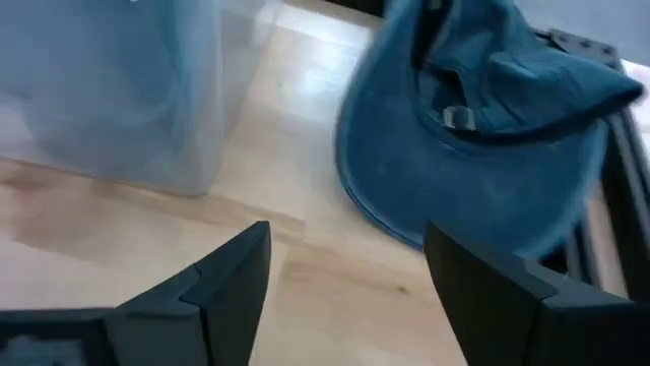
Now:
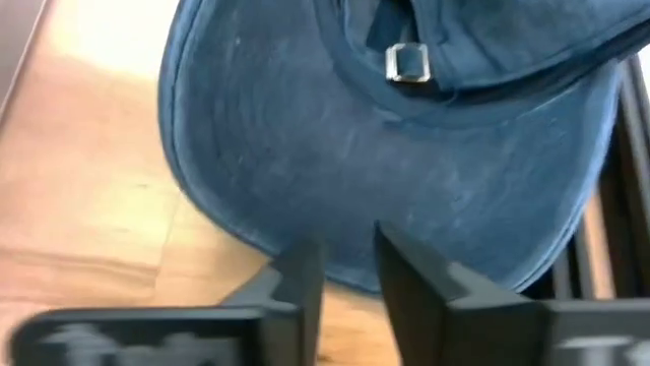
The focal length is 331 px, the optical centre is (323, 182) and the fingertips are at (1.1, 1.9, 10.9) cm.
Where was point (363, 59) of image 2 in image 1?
[430, 115]
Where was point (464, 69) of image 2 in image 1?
[497, 123]
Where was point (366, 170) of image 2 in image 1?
[433, 179]
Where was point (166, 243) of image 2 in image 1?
[309, 208]
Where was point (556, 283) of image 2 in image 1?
[567, 253]
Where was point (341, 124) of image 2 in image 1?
[419, 149]
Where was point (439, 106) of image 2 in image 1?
[481, 143]
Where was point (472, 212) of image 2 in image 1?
[505, 207]
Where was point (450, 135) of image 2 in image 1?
[489, 160]
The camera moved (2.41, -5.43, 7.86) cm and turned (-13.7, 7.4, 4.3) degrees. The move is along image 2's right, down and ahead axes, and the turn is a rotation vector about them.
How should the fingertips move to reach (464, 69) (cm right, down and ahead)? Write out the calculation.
In image 1: (497, 123)
Lens distortion: small
Corrected for the turn = (497, 123) rotated by (13.7, -7.4, -4.3) degrees = (449, 30)
Parallax in y = 30 - 69 = -39 px
Pixels from centre = 30 - 182 = -152 px
Depth = (focal length · move down - pixels from centre · move ahead) / parallax = (331 · (-5.43) - (-152) · 7.86) / (-39) = (-1797.33 - (-1194.72)) / (-39) = -602.61 / (-39) = 15.5 cm
Right of the camera = (x - centre x) · depth / focal length = (464 - 323) · 15.5 / 331 = 6.6 cm
Down from the camera = (y - centre y) · depth / focal length = (69 - 182) · 15.5 / 331 = -5.3 cm
Offset = (right, down, depth) - fingertips = (6.6, -5.3, 15.5) - (1.1, 1.9, 10.9) = (5.5, -7.2, 4.6) cm
If I closed now, would that point be between the fingertips? no
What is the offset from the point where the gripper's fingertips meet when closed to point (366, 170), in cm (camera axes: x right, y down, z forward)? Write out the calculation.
In image 1: (433, 179)
Lens distortion: small
Corrected for the turn = (433, 179) rotated by (13.7, -7.4, -4.3) degrees = (386, 93)
Parallax in y = 93 - 170 = -77 px
Pixels from centre = 93 - 182 = -89 px
Depth = (focal length · move down - pixels from centre · move ahead) / parallax = (331 · (-5.43) - (-89) · 7.86) / (-77) = (-1797.33 - (-699.54)) / (-77) = -1097.79 / (-77) = 14.3 cm
Right of the camera = (x - centre x) · depth / focal length = (366 - 323) · 14.3 / 331 = 1.9 cm
Down from the camera = (y - centre y) · depth / focal length = (170 - 182) · 14.3 / 331 = -0.5 cm
Offset = (right, down, depth) - fingertips = (1.9, -0.5, 14.3) - (1.1, 1.9, 10.9) = (0.8, -2.4, 3.4) cm
If I closed now, would that point be between the fingertips? no
